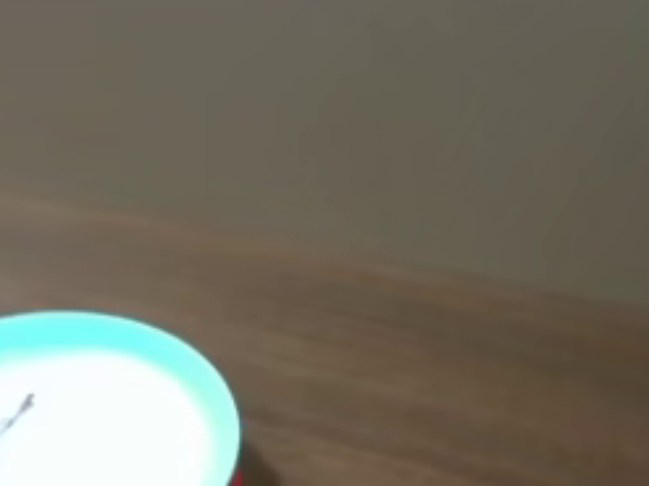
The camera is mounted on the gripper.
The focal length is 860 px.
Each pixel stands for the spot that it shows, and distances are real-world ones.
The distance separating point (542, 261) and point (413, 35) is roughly 184 mm.
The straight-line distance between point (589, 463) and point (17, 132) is 502 mm.
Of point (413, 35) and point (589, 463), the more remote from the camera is point (413, 35).
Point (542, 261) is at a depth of 620 mm.
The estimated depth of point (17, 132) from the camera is 687 mm.
